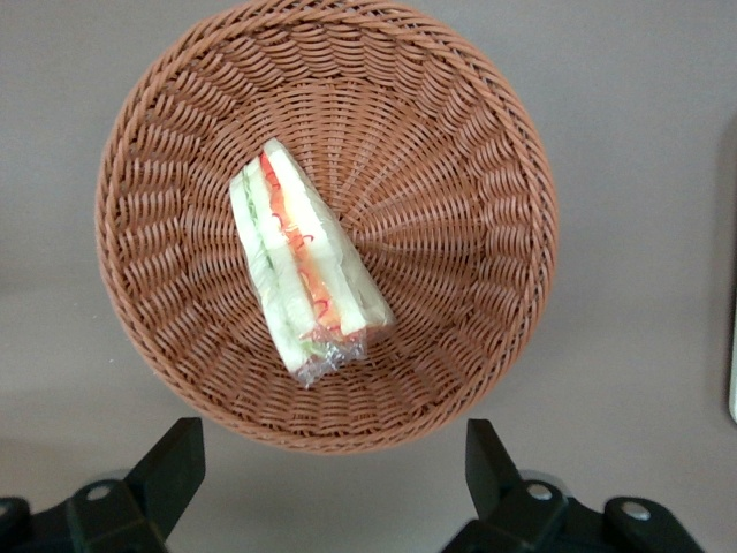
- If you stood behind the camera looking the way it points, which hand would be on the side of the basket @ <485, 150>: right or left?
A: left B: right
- B
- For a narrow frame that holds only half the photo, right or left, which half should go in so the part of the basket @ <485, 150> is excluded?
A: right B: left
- B
